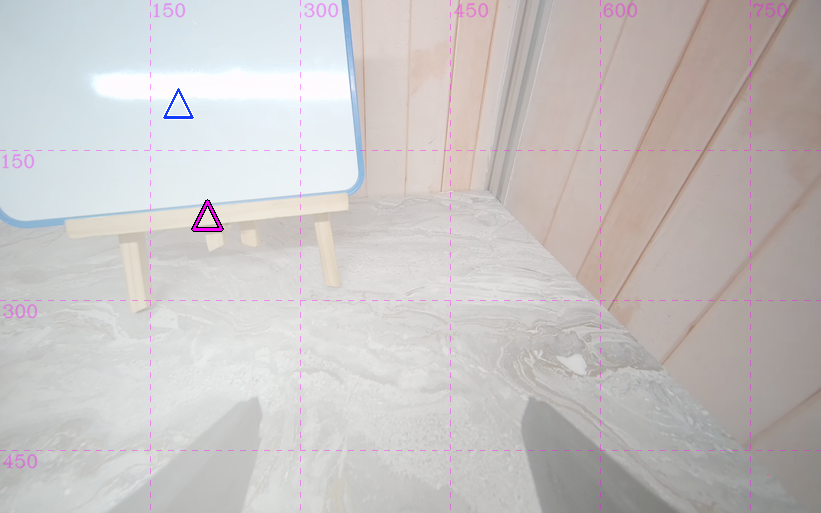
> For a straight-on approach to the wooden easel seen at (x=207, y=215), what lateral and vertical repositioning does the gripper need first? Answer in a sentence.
The horizontal and vertical correction to target the wooden easel seen at (x=207, y=215) is 6 inches left and 0 inches up.
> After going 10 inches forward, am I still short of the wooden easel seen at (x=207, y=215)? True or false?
False
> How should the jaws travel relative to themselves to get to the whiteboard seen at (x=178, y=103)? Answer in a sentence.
The gripper-frame move from the fingertips to the whiteboard seen at (x=178, y=103) is 7 inches left, 3 inches up and 8 inches forward.
